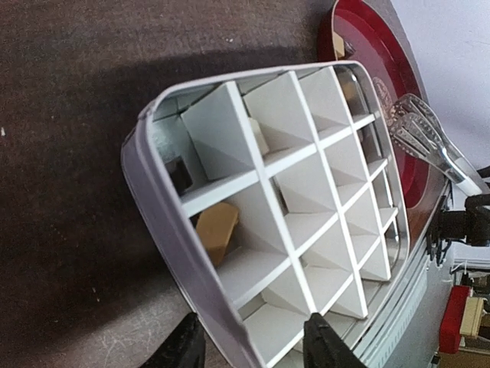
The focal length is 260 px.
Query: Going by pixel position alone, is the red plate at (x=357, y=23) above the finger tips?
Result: Yes.
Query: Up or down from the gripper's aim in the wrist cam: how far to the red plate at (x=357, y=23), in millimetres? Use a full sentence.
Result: The up/down offset of the red plate from the tool axis, in the gripper frame, is 187 millimetres up.
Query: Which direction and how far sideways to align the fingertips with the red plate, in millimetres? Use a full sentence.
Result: The lateral shift required before the jaws line up with the red plate is 151 millimetres to the right.
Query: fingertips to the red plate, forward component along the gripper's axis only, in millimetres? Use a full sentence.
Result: The along-axis distance from the fingertips to the red plate works out to 313 millimetres.
